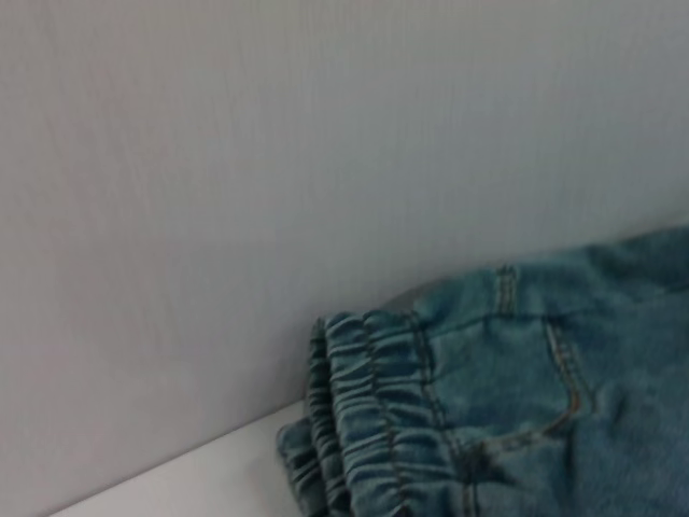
| the gathered waistband near (366,421) range from camera | 281 millimeters |
| pixel (578,317) depth value | 347 millimeters |
| farther one between pixel (215,491) and pixel (127,273) | Pixel (215,491) |
| which nearer pixel (331,15) or pixel (409,282) | Pixel (331,15) |
| depth to pixel (458,285) | 324 millimeters |
| measured depth of pixel (444,442) | 283 millimeters |
| estimated 3D distance, pixel (331,15) to the gathered waistband near (366,421) | 163 millimeters |
